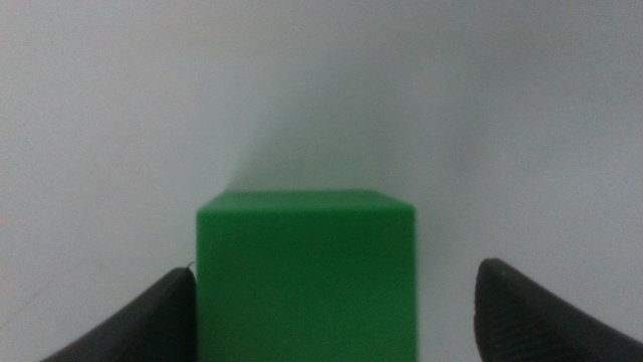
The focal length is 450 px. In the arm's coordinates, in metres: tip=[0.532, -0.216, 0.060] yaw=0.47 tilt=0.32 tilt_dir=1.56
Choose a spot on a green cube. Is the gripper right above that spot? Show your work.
Green cube: pixel (305, 274)
Spot straight below the gripper: (336, 299)
Offset right in the picture ~ -0.008 m
Offset up in the picture ~ 0.010 m
Picture right, in the arm's axes = (cos(yaw), sin(yaw)) = (cos(0.47), sin(0.47)) = (0.892, 0.453)
Picture up, in the arm's axes = (-sin(yaw), cos(yaw)) = (-0.453, 0.892)
Move = offset right * picture right + offset up * picture up = -0.008 * (0.892, 0.453) + 0.010 * (-0.453, 0.892) = (-0.012, 0.005) m
Target = tip + move = (0.532, -0.216) + (-0.012, 0.005) = (0.520, -0.211) m
Length of the move = sqrt((-0.012)**2 + 0.005**2) = 0.013 m
Lined up (within 0.02 m)? 0.013 < 0.02, so yes
